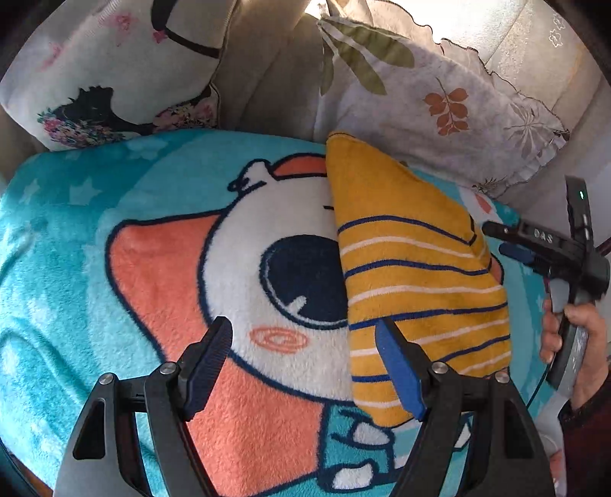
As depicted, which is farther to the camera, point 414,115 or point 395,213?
point 414,115

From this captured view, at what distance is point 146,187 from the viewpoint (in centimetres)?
20.9

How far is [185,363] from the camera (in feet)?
0.239

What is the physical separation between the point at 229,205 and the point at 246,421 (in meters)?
0.198

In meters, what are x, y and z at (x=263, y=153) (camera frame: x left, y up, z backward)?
(0.049, 0.127, -0.267)

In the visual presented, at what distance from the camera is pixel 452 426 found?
0.139ft

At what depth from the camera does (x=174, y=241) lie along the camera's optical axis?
0.637ft

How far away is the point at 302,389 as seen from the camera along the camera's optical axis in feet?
0.554

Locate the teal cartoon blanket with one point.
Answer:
[76,245]

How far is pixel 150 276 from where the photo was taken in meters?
0.175

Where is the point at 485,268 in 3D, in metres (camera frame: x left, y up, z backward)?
(-0.199, -0.013, -0.201)

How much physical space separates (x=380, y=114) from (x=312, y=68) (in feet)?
0.337

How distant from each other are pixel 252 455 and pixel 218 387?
2.53 inches

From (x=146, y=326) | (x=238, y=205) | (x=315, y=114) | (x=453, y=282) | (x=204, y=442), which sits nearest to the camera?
(x=204, y=442)

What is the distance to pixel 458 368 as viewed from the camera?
156 mm

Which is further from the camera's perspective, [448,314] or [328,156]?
[328,156]

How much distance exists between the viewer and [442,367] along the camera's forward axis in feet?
0.223

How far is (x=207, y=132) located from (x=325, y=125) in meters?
0.160
